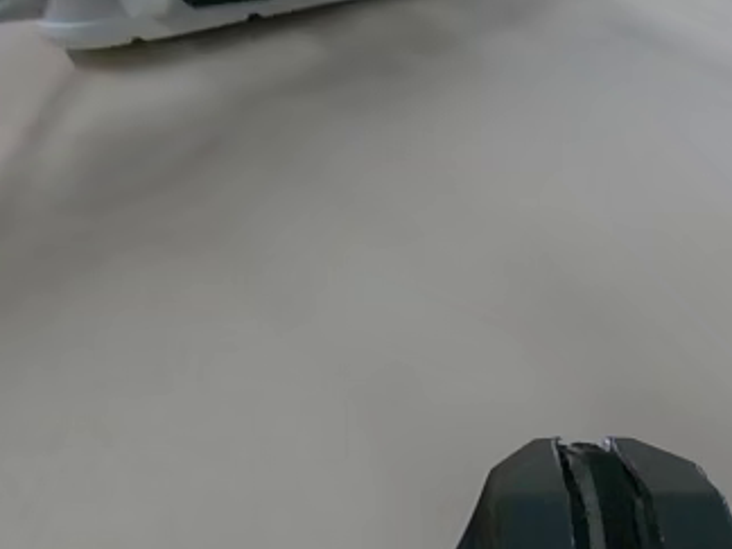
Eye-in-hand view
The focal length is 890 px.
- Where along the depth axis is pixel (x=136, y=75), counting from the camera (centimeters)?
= 34.7
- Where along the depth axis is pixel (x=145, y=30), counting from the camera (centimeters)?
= 33.1
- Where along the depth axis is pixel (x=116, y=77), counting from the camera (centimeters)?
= 34.8
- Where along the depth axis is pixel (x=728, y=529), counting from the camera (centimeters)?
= 6.5
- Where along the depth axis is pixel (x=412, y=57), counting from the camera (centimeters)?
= 32.1
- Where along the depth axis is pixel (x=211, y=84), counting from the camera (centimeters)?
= 33.1
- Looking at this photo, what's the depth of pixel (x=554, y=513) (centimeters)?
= 6.9
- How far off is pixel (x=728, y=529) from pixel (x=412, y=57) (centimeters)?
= 27.3
